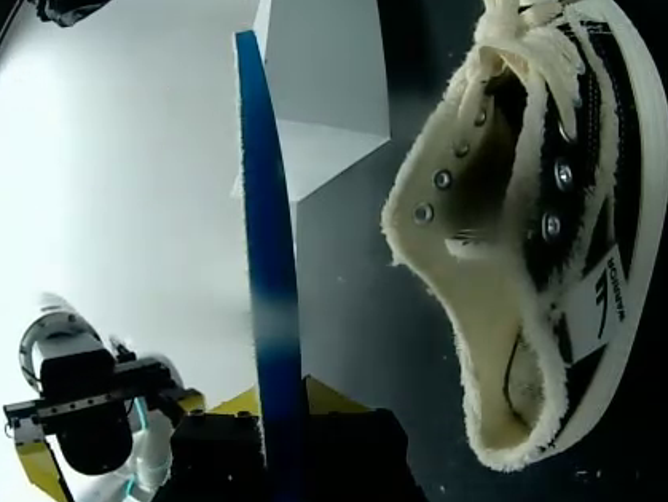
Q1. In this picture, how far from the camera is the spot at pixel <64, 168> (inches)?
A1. Approx. 47.0 in.

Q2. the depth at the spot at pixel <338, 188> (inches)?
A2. Approx. 19.2 in.

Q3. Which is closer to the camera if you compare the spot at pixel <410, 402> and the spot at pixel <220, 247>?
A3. The spot at pixel <410, 402>.

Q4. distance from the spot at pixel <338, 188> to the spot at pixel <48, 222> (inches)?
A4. Approx. 59.1 in.

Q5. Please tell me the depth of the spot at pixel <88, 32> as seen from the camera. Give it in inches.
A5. Approx. 47.3 in.

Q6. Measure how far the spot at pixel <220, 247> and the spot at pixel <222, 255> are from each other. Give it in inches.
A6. Approx. 1.5 in.

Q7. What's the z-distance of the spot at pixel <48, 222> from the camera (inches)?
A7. Approx. 45.7 in.

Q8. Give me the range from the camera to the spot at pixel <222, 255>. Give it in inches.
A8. Approx. 58.4 in.

